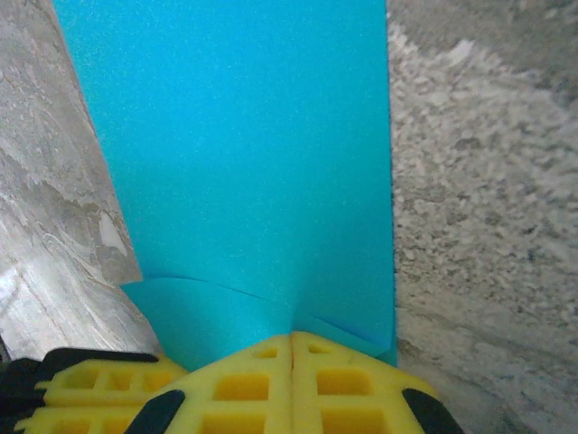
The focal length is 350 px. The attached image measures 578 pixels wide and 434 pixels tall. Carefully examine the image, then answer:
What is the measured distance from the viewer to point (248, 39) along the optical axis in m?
0.07

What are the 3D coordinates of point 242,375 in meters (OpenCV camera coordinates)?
(-0.010, 0.032, 0.071)

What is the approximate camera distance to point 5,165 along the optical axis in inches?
8.57

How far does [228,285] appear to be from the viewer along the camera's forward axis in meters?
0.11

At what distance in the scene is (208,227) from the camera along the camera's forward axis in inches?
4.03

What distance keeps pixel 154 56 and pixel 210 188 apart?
38mm

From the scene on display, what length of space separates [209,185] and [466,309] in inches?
2.66

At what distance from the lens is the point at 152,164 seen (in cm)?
11.0

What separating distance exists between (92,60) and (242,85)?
0.223 feet

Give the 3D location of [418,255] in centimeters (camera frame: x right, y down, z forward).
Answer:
(2.3, 0.7, 6.4)

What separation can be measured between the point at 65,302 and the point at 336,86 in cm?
24.4

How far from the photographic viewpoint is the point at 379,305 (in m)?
0.07

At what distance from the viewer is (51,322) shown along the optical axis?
281 millimetres

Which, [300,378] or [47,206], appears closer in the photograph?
[300,378]

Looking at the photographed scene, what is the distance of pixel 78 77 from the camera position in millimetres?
123

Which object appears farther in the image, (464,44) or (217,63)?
(217,63)
